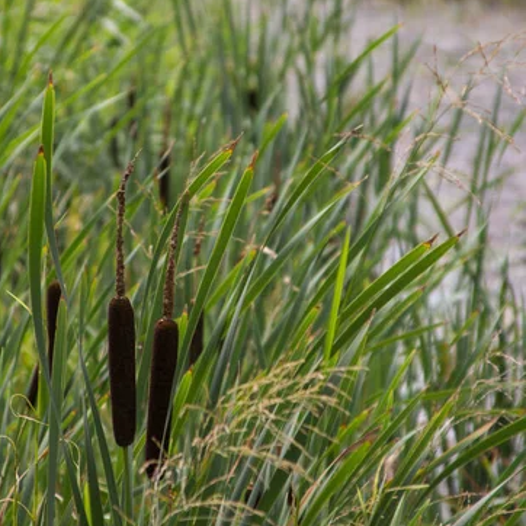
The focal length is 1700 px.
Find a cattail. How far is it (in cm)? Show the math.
Pixel: (122, 339)
Edge pixels: (122, 446), (128, 164)
Span in the image = √((128 − 122)² + (446 − 164)²) = 282 px
Actual span ≈ 26.9 cm
Depth = focal length × actual span ÷ span in the image = 1700 × 26.9 ÷ 282 = 162.2 cm
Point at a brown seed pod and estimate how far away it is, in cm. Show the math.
Pixel: (160, 393)
Edge pixels: (151, 477), (167, 317)
Span in the image = √((167 − 151)² + (477 − 317)²) = 161 px
Actual span ≈ 15.7 cm
Depth = focal length × actual span ÷ span in the image = 1700 × 15.7 ÷ 161 = 165.8 cm
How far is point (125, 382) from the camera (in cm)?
162.8
